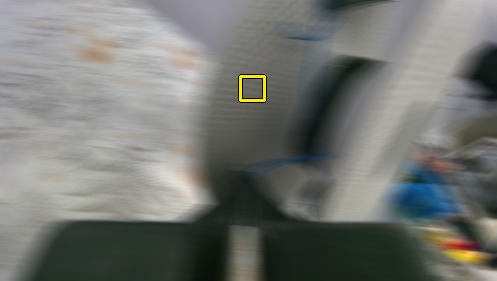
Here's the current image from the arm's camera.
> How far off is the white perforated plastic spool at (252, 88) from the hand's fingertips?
Roughly 5.1 cm.
